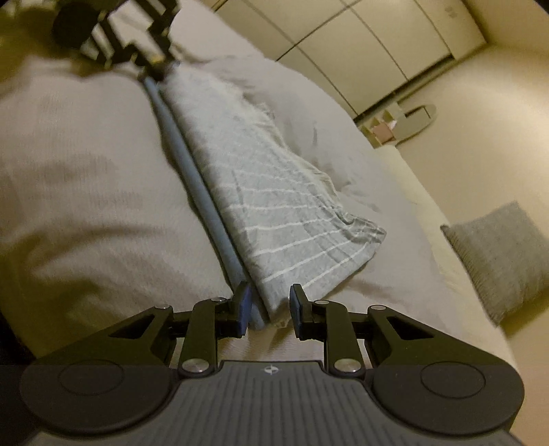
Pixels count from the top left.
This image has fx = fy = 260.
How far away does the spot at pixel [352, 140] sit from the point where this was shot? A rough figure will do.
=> about 26 inches
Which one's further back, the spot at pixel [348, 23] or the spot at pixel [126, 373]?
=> the spot at pixel [348, 23]
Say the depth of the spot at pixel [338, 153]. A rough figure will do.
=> about 20 inches
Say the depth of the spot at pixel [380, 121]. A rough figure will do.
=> about 51 inches
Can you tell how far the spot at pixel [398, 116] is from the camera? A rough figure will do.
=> about 49 inches
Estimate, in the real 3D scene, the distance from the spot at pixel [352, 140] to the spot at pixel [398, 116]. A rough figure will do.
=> about 34 inches
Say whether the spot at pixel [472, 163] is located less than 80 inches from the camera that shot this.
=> yes
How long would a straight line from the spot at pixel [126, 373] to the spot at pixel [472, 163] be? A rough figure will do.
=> about 46 inches
